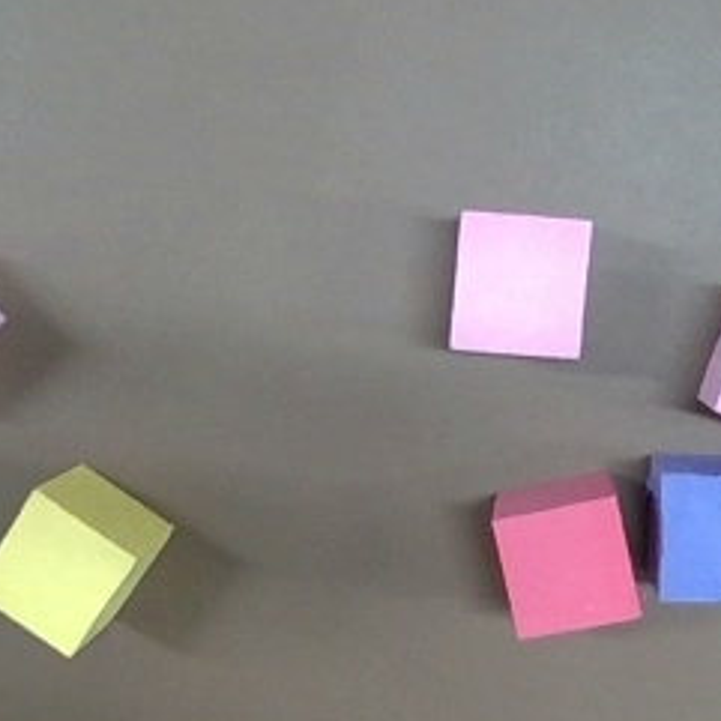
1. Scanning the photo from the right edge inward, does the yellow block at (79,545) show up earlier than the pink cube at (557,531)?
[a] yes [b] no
b
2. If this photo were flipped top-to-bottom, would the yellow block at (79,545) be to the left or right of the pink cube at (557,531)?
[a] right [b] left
b
